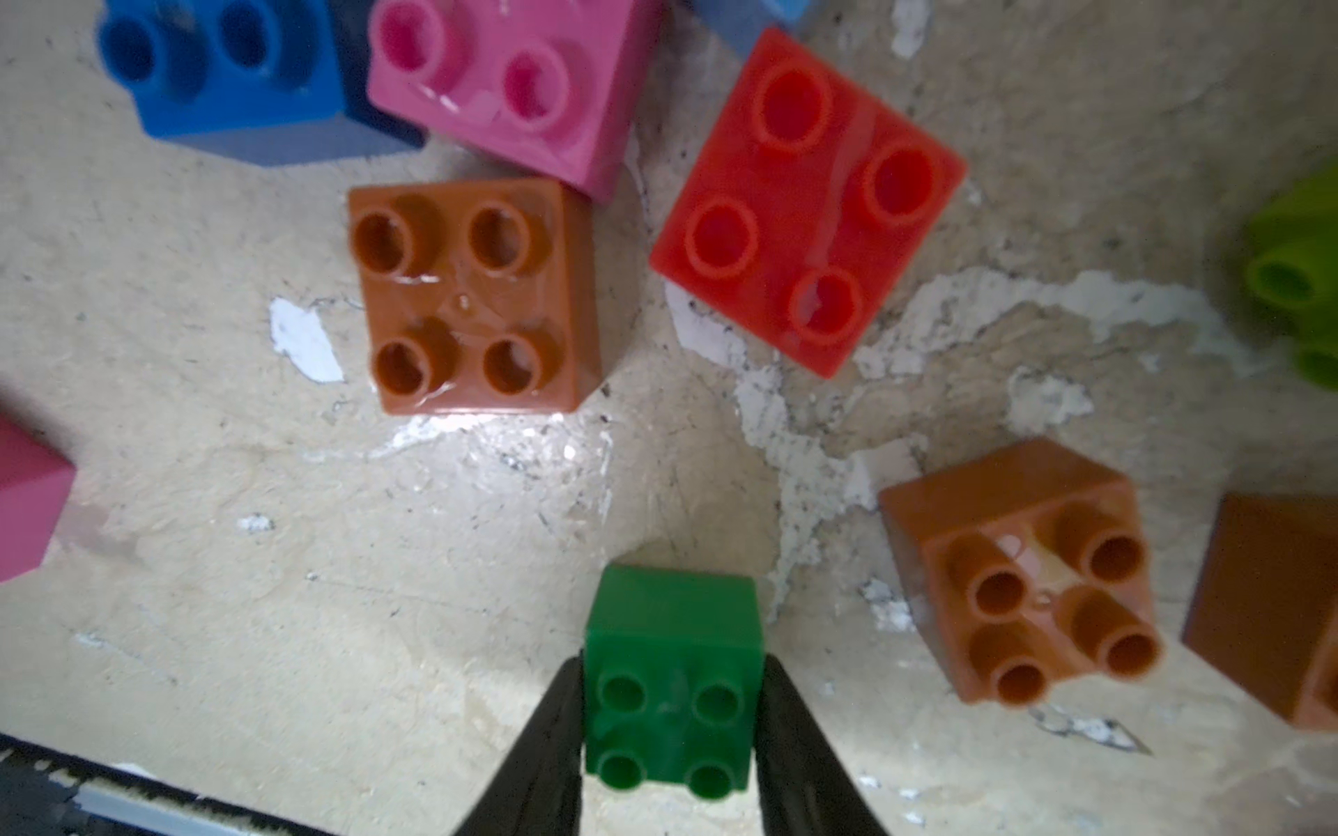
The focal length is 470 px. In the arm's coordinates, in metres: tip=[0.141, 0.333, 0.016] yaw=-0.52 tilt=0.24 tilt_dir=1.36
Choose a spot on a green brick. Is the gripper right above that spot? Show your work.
Green brick: at (676, 654)
Where the gripper would land: (669, 684)
Error right in the picture ≈ 0.002 m
Error up in the picture ≈ 0.014 m
Picture right, in the arm's axes = (cos(yaw), sin(yaw)) = (cos(-0.52), sin(-0.52)) = (0.868, -0.497)
Picture up, in the arm's axes = (-sin(yaw), cos(yaw)) = (0.497, 0.868)
Move = error right × picture right + error up × picture up = 0.002 × (0.868, -0.497) + 0.014 × (0.497, 0.868) = (0.009, 0.011) m
New position = tip + move = (0.141, 0.333) + (0.009, 0.011) = (0.150, 0.344) m
Length of the move = √(0.009² + 0.011²) = 0.014 m
Lined up (within 0.02 m)? 0.014 < 0.02, so yes
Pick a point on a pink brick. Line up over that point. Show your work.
Pink brick: at (523, 76)
Where the gripper would land: (669, 684)
Error right in the picture ≈ -0.017 m
Error up in the picture ≈ 0.096 m
Picture right, in the arm's axes = (cos(yaw), sin(yaw)) = (cos(-0.52), sin(-0.52)) = (0.868, -0.497)
Picture up, in the arm's axes = (-sin(yaw), cos(yaw)) = (0.497, 0.868)
Move = error right × picture right + error up × picture up = -0.017 × (0.868, -0.497) + 0.096 × (0.497, 0.868) = (0.033, 0.092) m
New position = tip + move = (0.141, 0.333) + (0.033, 0.092) = (0.174, 0.425) m
Length of the move = √(0.033² + 0.092²) = 0.098 m
Already lined up (within 0.02 m)? 0.098 ≥ 0.02, so no
